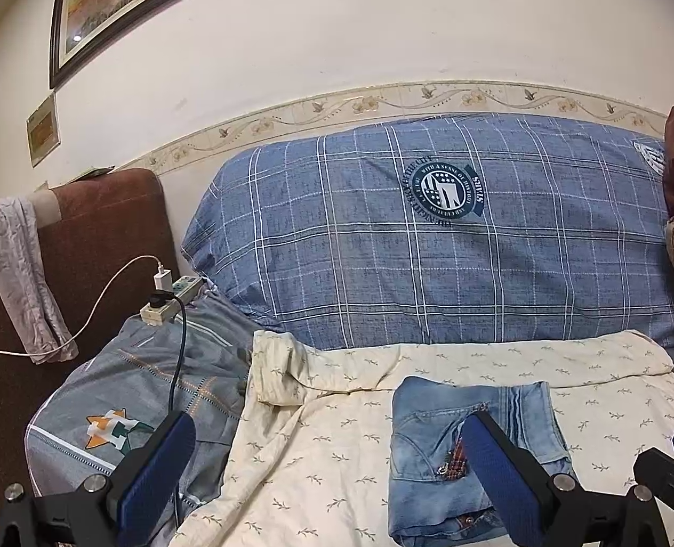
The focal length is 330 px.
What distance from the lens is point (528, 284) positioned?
55.0 cm

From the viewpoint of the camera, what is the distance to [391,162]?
621 millimetres

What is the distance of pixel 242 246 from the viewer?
0.677 metres

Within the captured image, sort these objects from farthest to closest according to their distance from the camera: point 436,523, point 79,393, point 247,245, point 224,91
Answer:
point 224,91 → point 247,245 → point 79,393 → point 436,523

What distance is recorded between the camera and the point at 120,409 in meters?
0.368

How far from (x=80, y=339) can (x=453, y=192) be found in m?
0.890

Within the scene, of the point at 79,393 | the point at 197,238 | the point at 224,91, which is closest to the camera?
the point at 79,393

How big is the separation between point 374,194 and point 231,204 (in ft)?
1.034

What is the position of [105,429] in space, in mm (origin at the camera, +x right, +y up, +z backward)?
(-313, -198, -320)

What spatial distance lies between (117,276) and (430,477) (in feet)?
2.894

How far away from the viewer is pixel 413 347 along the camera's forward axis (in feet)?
1.964

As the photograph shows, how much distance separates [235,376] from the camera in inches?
20.13

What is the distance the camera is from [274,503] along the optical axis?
33.0cm

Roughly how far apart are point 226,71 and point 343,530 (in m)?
1.148

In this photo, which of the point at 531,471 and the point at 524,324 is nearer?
the point at 531,471

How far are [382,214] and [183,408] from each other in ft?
1.599

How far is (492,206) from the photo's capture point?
57.2 centimetres

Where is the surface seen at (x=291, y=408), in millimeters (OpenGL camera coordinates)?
(-73, -219, -496)

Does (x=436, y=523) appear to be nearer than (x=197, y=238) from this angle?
Yes

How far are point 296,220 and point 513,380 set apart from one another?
504 mm

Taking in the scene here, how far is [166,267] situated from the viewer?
3.302 feet

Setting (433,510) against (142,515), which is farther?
(433,510)

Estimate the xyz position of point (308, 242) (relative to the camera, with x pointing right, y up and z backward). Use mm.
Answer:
(-57, 63, -653)
